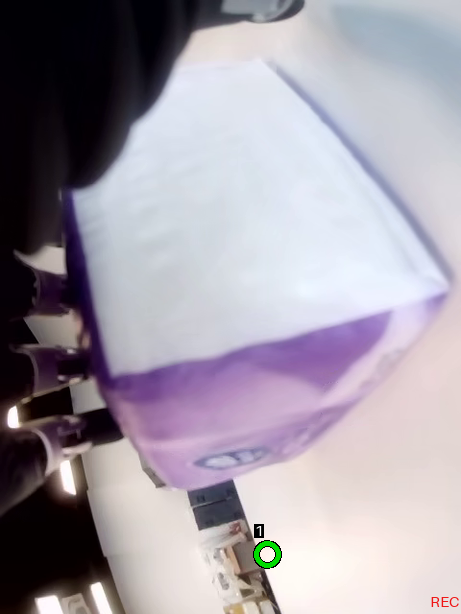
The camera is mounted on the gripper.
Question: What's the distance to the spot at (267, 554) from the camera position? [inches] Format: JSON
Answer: {"result_in": 14.2}

